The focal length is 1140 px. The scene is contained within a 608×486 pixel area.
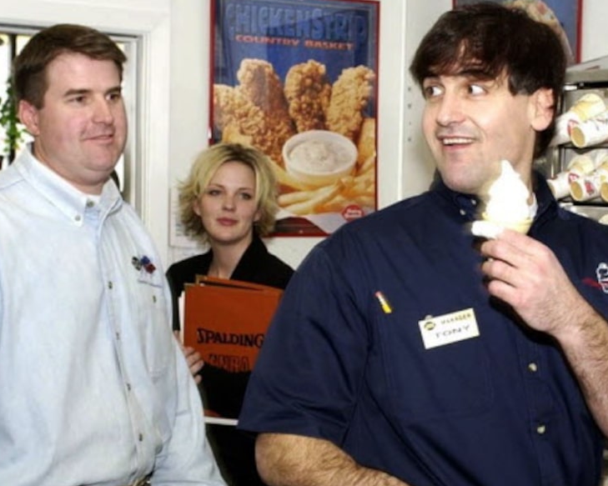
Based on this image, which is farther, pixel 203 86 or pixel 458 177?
pixel 203 86

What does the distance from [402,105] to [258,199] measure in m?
1.33

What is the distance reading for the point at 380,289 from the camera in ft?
6.25

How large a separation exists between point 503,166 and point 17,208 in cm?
117

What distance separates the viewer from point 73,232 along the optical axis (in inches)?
103

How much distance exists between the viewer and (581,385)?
1854mm

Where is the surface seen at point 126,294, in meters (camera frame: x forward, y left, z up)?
(2.67, 0.42, -0.12)

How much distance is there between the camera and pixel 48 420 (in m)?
2.44

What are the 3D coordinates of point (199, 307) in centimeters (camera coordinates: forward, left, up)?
(368, 34, -21)

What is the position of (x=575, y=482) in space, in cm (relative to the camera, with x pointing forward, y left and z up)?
(190, -45, -40)

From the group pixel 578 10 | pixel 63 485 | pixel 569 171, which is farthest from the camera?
pixel 578 10

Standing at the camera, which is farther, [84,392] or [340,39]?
[340,39]

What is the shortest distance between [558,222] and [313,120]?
284 centimetres

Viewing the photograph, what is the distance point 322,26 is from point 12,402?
2849 mm

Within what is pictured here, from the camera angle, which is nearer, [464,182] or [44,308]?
[464,182]

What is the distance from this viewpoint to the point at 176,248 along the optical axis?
4.57 m

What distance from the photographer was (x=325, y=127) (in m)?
4.90

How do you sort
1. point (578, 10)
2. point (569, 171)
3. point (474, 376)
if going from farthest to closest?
point (578, 10)
point (569, 171)
point (474, 376)

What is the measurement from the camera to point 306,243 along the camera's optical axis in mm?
4871

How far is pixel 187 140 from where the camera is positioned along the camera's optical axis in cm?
459

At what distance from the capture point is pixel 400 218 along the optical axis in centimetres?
203

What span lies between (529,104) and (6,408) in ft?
4.13

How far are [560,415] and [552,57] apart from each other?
0.67 m
